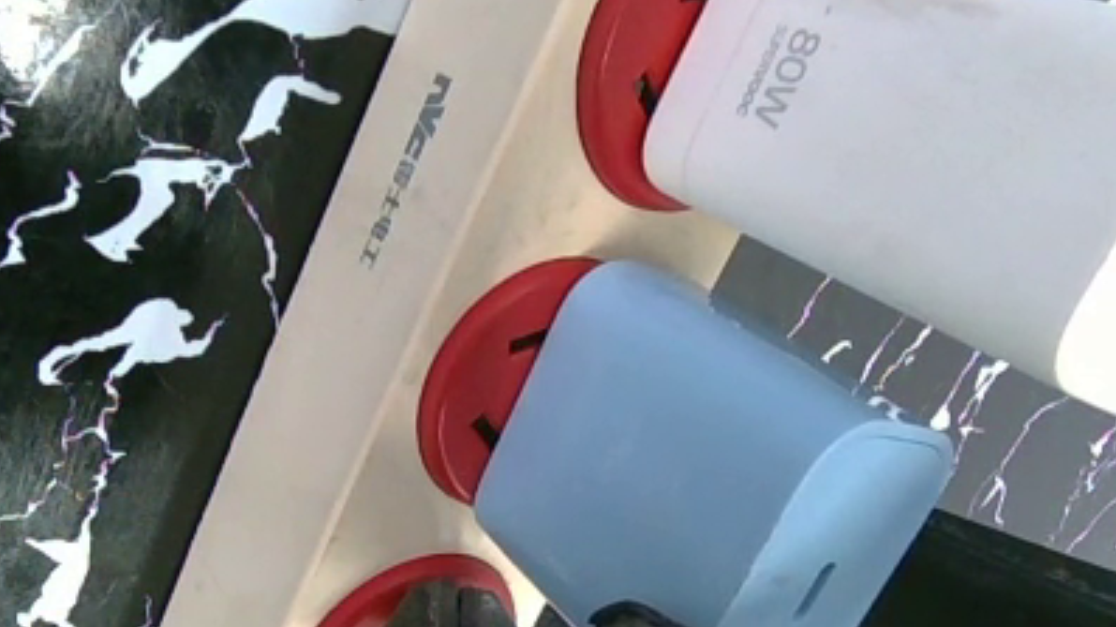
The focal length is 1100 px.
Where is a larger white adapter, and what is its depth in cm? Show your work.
Position in the image: (1106, 192)
Opposite edges: (940, 326), (1099, 3)
Apparent size = √((1099 − 940)² + (326 − 3)²) = 360 px
Physical size ≈ 3.0 cm
Depth = focal length × physical size ÷ apparent size = 1100 × 3.0 ÷ 360 = 9.2 cm
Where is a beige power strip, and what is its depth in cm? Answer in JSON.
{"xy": [327, 501], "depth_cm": 14.0}
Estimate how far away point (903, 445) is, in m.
0.12
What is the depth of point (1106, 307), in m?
0.09
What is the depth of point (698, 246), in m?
0.15
